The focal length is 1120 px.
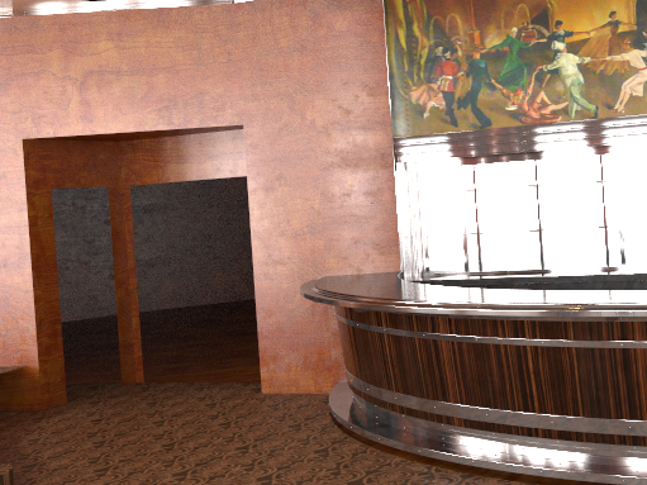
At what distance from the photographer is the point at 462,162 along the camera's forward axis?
32.0ft

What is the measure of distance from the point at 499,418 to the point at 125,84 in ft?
17.0

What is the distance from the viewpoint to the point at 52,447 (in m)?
8.59

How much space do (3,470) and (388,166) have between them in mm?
4181

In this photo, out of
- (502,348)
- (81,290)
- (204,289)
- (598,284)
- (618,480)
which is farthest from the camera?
(204,289)

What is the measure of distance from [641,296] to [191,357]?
8.29 metres

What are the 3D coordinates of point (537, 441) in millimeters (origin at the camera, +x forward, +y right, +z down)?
(6597, 1266, 1176)

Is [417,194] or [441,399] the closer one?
[441,399]

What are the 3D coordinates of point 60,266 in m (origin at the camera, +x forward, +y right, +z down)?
(19.86, -4.55, 0.41)

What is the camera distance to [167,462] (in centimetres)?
775

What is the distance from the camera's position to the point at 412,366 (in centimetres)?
736

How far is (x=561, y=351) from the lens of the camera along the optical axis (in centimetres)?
633

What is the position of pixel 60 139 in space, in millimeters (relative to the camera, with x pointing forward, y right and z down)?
(10725, -2466, -967)

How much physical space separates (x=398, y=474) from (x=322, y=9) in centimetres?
457

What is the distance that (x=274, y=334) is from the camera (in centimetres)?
1024

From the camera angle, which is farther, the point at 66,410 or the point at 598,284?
the point at 66,410

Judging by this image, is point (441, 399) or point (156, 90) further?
point (156, 90)

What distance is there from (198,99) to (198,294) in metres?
11.4

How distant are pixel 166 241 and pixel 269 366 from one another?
11.1 meters

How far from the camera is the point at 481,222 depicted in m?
9.74

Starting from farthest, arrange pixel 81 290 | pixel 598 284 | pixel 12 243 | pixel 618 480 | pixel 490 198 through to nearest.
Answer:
pixel 81 290, pixel 12 243, pixel 490 198, pixel 598 284, pixel 618 480

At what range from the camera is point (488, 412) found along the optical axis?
22.3ft

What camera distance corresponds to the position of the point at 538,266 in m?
9.52
